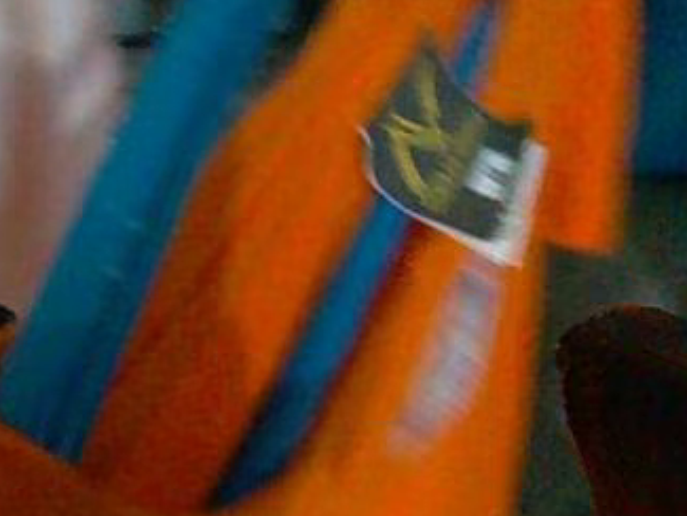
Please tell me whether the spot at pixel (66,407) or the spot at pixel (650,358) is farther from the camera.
The spot at pixel (650,358)

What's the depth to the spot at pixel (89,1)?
12.0 inches

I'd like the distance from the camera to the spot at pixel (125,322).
2.8 inches

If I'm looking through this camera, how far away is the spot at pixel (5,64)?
11.0 inches

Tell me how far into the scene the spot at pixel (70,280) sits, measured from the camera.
2.6 inches

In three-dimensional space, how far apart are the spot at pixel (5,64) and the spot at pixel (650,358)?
9.9 inches

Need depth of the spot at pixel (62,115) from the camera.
12.3 inches

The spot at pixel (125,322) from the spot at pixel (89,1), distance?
10.4 inches

